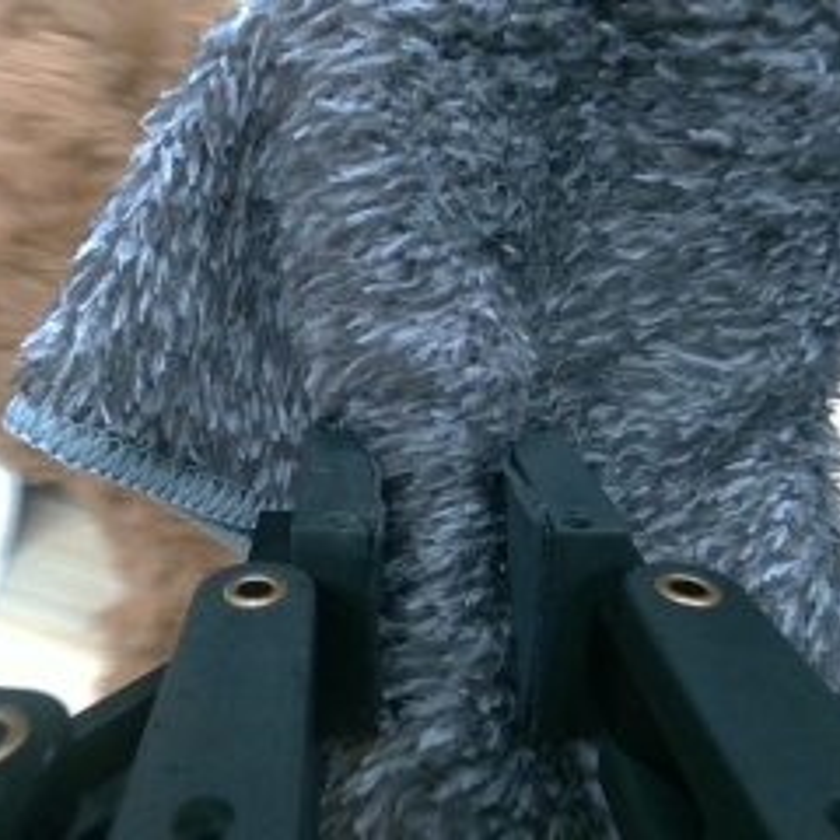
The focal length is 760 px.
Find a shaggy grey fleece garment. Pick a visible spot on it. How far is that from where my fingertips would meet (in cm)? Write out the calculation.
Where the fingertips would meet: pixel (419, 464), depth ≈ 11.2 cm
Shaggy grey fleece garment: pixel (481, 218), depth ≈ 9.6 cm
Forward = object depth − fingertip depth = 9.6 − 11.2 = -1.6 cm
Right of the fingertips ≈ 0.7 cm
Down from the fingertips ≈ -3.2 cm
Straight-line distance = √(forward² + right² + down²) = √((-1.6)² + 0.7² + (-3.2)²) = 3.6 cm
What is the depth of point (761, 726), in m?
0.055
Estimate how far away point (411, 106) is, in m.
0.092
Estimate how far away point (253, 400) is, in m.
0.106
